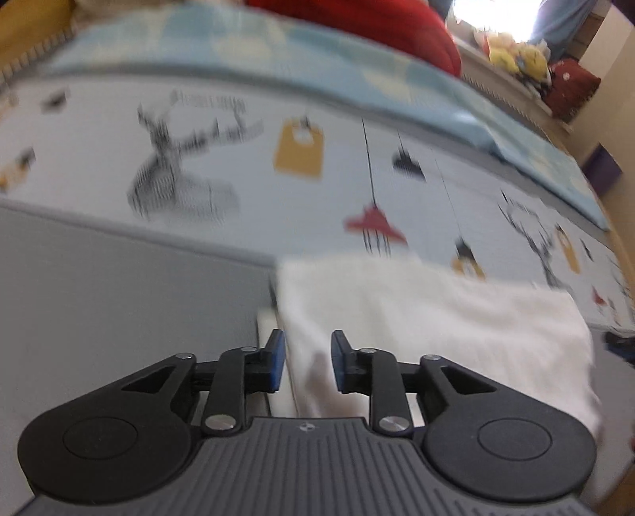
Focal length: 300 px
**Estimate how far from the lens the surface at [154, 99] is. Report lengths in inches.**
14.1

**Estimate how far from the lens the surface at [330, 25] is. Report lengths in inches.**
20.7

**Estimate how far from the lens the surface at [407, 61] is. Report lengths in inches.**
22.2

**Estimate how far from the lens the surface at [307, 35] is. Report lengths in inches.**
20.6

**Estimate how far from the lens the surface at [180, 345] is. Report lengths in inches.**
8.4

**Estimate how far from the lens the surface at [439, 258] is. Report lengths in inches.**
13.5

